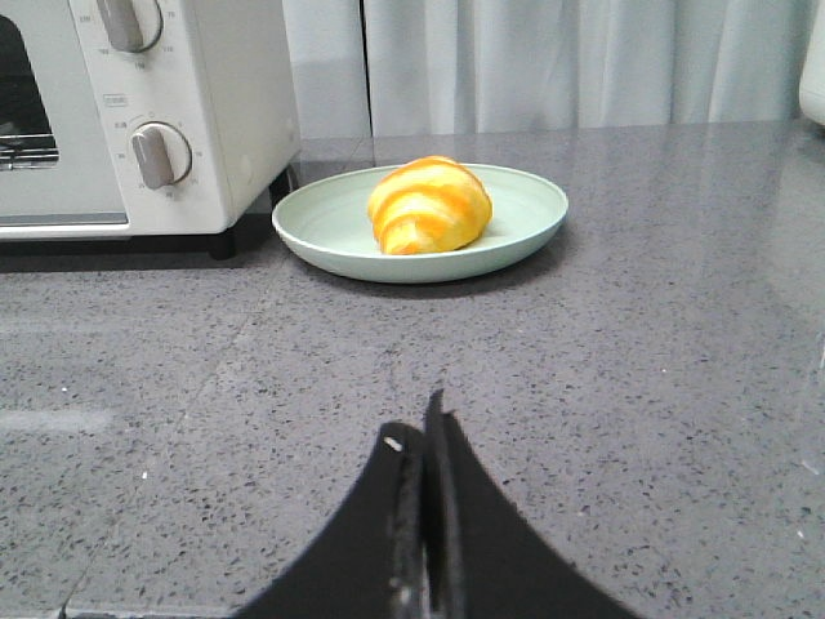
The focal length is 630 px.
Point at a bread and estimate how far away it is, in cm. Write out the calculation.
Pixel: (428, 205)
Edge pixels: (371, 222), (487, 191)
Size in the image = sqrt((487 - 371)**2 + (222 - 191)**2) = 120 px
Physical size ~ 7.8 cm
Depth = focal length * physical size / size in the image = 630 * 7.8 / 120 = 41.0 cm
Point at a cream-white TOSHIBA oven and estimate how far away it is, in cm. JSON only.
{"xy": [233, 116], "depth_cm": 40.2}
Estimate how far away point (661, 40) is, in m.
0.684
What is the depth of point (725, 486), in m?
0.220
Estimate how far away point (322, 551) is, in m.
0.074
